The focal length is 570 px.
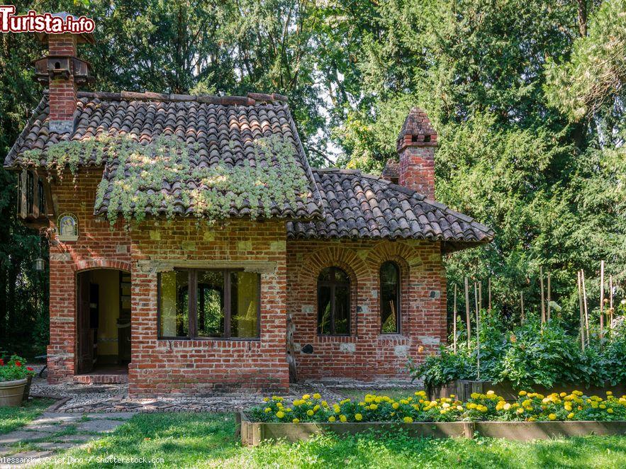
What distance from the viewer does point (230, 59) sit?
22.8m

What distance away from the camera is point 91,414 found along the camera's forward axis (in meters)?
8.59

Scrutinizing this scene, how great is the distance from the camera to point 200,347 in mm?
10147

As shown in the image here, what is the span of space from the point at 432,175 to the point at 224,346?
6.37m

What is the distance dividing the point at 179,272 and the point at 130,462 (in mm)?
4826

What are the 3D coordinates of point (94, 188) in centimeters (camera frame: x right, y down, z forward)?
(-440, -93, 1147)

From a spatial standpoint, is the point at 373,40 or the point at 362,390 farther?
the point at 373,40

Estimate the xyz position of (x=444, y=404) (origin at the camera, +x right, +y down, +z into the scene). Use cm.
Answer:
(149, 192, 651)

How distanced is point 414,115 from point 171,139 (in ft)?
19.2

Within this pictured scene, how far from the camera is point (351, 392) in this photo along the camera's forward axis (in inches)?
426

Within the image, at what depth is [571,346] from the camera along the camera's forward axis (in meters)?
8.16

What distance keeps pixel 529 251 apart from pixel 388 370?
8.84m

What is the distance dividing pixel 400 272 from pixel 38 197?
7596mm

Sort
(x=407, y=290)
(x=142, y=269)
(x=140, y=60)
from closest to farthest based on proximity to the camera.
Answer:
1. (x=142, y=269)
2. (x=407, y=290)
3. (x=140, y=60)

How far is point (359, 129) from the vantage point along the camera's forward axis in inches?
848

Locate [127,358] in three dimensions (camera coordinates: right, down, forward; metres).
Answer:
(-4.55, 3.05, 13.97)

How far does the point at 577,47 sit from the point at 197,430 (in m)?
14.8

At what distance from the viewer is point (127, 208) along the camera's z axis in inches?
358

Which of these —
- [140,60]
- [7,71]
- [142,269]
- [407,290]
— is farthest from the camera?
[140,60]

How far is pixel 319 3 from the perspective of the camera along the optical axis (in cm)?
2518

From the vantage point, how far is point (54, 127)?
437 inches

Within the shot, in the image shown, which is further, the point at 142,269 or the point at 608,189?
the point at 608,189

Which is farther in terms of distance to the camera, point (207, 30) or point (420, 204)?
point (207, 30)
